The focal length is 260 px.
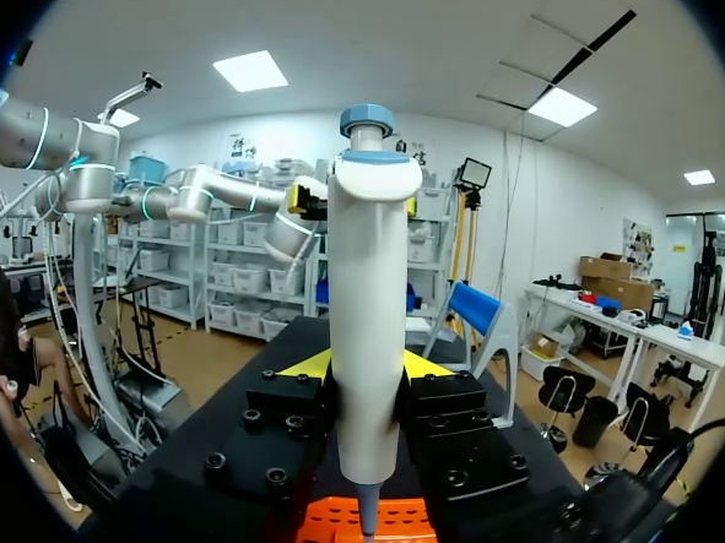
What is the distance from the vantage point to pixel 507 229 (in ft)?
8.51

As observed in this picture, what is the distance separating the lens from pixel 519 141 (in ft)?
8.11

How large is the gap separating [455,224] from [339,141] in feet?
5.22

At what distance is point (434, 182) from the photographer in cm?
260.1

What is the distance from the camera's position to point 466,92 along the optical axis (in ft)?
6.24

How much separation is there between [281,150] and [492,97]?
2.38 metres

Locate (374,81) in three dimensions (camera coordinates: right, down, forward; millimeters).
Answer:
(106, -1786, 1962)

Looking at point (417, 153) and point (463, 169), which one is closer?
point (463, 169)

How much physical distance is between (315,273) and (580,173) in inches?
145.46

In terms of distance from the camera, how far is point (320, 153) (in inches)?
104.48

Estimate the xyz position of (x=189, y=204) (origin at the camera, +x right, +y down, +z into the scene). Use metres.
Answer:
(-0.522, -0.195, 0.634)

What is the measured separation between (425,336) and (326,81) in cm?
241.9

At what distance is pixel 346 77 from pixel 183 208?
2121 mm

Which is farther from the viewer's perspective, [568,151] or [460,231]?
[568,151]

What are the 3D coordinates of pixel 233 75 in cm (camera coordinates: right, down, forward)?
(-125.2, -184.5, 170.6)

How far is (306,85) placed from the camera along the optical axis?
2.07 m

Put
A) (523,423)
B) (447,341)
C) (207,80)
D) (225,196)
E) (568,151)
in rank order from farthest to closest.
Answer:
1. (568,151)
2. (207,80)
3. (447,341)
4. (225,196)
5. (523,423)

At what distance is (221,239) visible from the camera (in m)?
2.35

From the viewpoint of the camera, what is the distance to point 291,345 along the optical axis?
804 mm

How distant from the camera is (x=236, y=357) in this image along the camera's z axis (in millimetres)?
2028

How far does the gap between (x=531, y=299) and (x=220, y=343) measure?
342.0cm

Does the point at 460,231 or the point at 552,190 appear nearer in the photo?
the point at 460,231

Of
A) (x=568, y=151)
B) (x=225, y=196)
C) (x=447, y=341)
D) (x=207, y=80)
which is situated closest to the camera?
(x=225, y=196)
